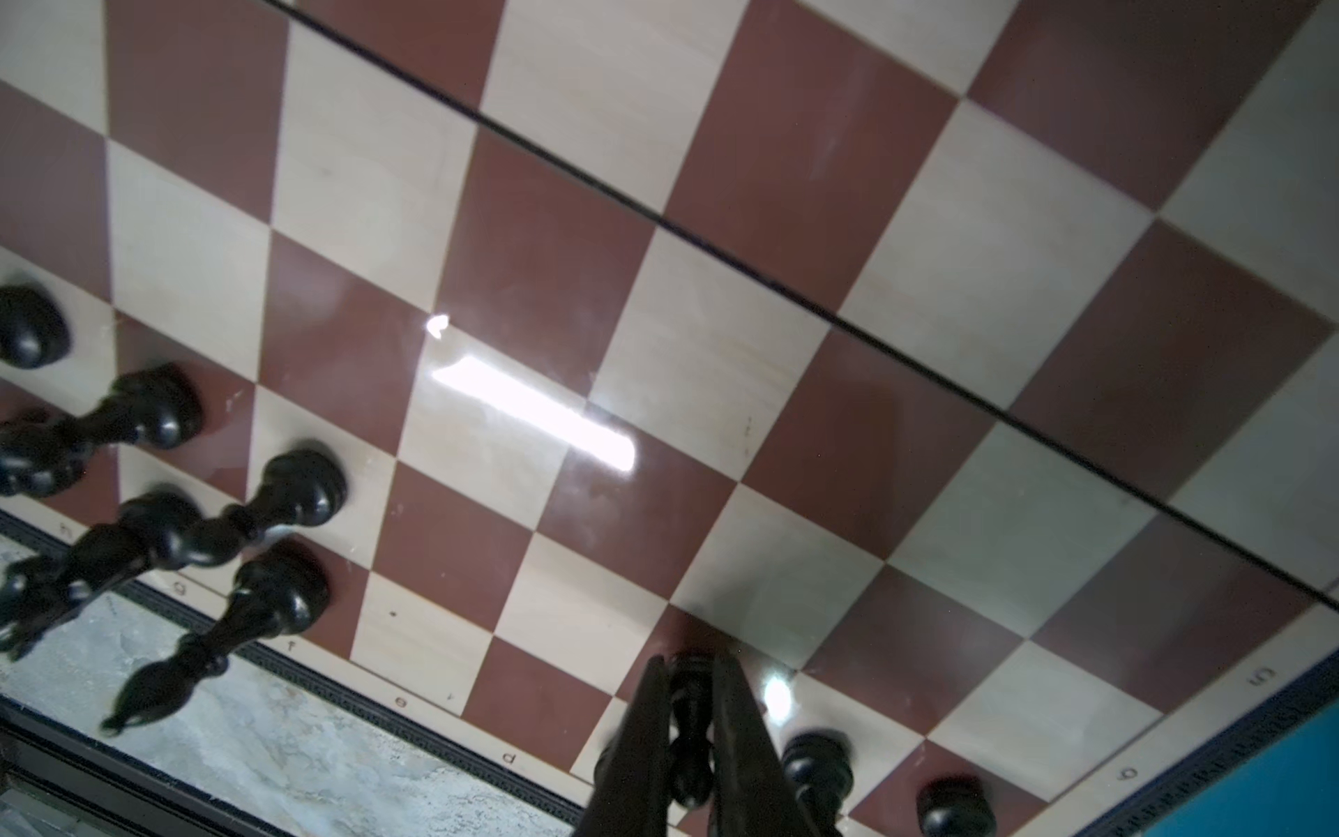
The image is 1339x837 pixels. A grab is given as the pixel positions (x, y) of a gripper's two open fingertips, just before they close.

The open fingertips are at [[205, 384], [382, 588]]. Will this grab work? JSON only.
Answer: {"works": true}

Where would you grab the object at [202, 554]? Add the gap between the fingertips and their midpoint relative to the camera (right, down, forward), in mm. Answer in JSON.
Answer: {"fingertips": [[224, 418], [363, 563]], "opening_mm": 37, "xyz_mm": [-79, 16, 95]}

